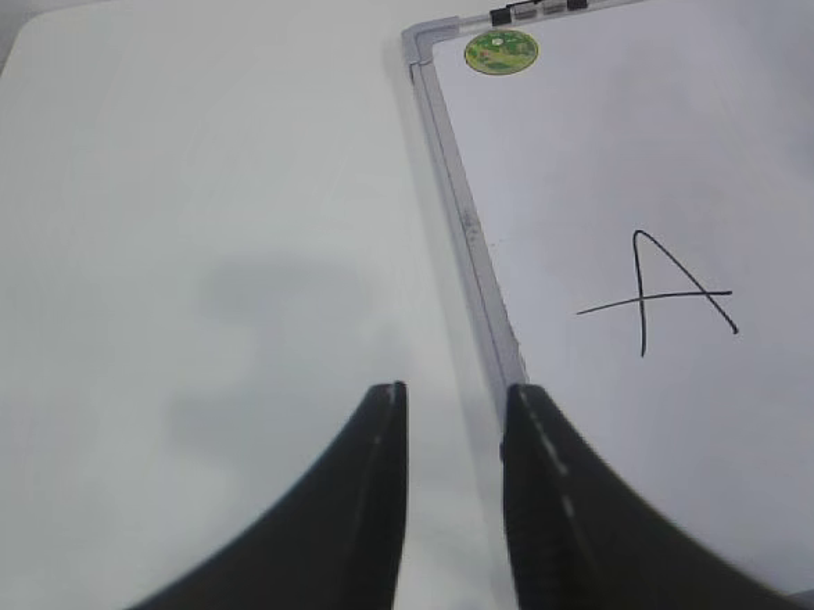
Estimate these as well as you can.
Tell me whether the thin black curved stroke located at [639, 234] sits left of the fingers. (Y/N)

N.

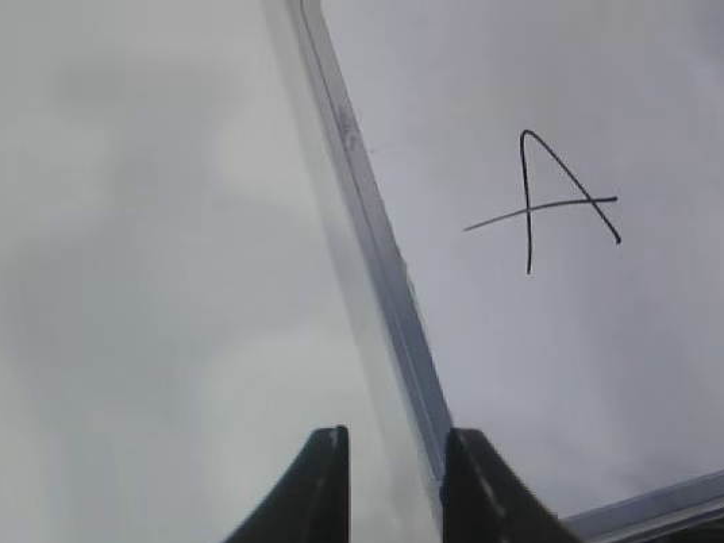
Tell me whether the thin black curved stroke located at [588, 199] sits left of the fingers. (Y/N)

N.

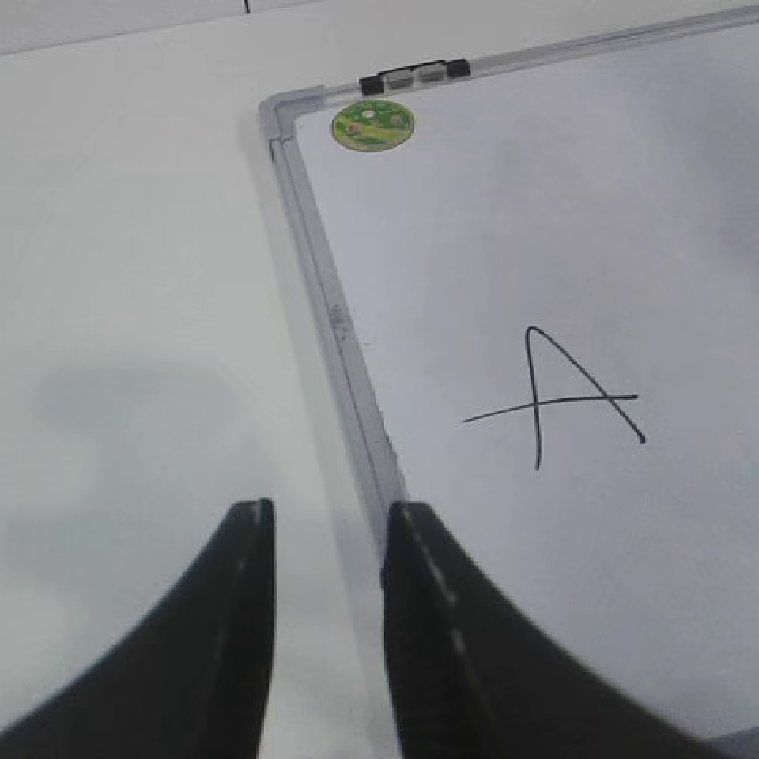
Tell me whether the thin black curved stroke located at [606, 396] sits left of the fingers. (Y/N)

N.

